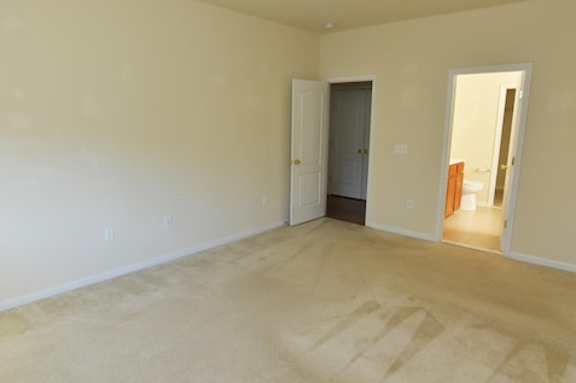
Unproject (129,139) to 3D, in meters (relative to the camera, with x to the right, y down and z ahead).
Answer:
(-1.54, -0.50, 3.67)

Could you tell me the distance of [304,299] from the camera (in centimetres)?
338

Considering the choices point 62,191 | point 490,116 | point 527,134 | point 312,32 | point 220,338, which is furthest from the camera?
point 490,116

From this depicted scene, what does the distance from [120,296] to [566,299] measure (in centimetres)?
394

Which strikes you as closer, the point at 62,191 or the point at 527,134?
the point at 62,191

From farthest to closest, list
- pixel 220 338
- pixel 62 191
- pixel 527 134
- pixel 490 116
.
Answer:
pixel 490 116 > pixel 527 134 > pixel 62 191 > pixel 220 338

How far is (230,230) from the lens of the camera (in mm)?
4868

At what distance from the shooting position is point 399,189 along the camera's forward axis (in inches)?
209

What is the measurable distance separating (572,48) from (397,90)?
181 centimetres

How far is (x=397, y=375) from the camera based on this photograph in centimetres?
240

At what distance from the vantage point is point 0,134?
286cm

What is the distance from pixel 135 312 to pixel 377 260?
258 cm

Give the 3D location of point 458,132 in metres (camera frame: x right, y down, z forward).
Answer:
(2.96, -1.03, 6.89)

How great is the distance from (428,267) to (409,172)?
1.49 meters

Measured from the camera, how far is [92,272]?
3560mm

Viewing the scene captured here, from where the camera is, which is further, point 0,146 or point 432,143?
point 432,143

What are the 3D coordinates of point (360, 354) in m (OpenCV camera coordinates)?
(0.48, 1.09, 2.59)

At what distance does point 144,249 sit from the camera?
13.0ft

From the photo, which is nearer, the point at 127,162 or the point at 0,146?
the point at 0,146

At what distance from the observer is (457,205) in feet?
21.7

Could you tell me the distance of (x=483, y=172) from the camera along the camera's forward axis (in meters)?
7.01

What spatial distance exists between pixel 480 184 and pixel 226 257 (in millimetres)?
4622

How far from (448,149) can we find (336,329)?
9.70 ft
